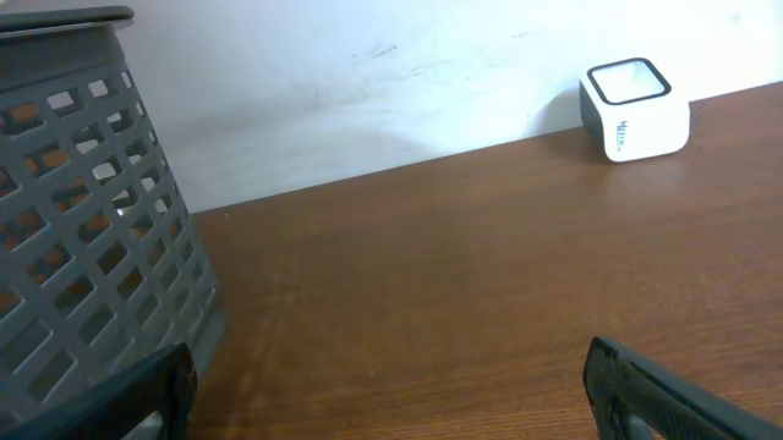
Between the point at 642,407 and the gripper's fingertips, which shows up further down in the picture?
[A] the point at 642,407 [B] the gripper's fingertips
[A] the point at 642,407
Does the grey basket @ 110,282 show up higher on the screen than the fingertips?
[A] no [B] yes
[B] yes
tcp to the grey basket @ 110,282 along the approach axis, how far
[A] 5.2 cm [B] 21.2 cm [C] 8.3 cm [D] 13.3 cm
[D] 13.3 cm
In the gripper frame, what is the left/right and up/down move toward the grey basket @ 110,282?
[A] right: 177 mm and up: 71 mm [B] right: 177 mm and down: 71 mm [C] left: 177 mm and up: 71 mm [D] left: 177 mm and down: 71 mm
[D] left: 177 mm and down: 71 mm
